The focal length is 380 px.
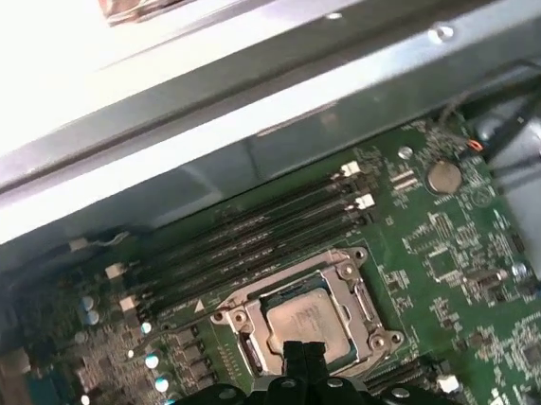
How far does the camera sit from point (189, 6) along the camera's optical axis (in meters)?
0.268

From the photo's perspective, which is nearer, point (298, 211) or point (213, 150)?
point (213, 150)

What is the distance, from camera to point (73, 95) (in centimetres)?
26.5

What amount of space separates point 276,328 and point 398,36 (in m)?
0.176

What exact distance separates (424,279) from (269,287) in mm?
96

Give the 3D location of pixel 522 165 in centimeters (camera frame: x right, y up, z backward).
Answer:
(16.9, 2.5, -24.7)

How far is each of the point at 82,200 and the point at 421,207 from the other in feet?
0.655

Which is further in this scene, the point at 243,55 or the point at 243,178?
the point at 243,178

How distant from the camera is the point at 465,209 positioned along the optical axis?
23.0 cm

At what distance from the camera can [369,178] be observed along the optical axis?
232 millimetres

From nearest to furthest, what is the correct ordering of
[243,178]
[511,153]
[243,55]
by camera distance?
[243,55] → [243,178] → [511,153]

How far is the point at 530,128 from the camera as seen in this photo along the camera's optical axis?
251mm

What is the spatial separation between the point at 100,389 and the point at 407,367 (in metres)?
0.186

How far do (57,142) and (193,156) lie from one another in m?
0.030

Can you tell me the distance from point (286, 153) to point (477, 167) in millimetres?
133

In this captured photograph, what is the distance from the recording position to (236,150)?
0.448ft

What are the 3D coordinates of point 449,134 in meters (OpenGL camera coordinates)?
(0.112, 0.043, -0.234)

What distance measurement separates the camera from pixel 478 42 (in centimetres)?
8.9

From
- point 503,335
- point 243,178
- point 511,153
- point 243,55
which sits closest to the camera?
point 243,55

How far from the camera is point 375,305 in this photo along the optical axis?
226 millimetres

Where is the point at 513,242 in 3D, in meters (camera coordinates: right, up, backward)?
(0.149, -0.025, -0.225)

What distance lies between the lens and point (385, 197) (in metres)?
0.232

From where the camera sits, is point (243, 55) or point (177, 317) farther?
point (177, 317)
